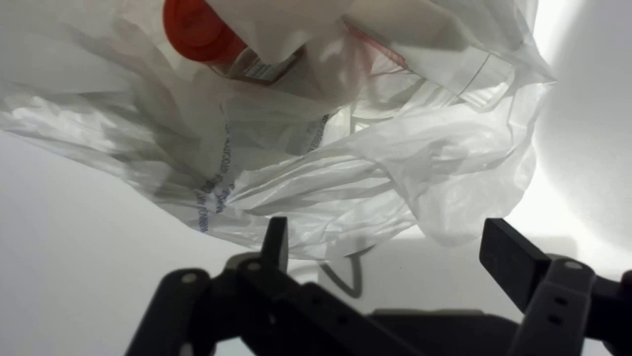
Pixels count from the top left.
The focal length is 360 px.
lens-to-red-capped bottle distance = 19.3 cm.
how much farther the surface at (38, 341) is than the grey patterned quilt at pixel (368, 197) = No grey patterned quilt visible.
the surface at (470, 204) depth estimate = 26.1 cm.
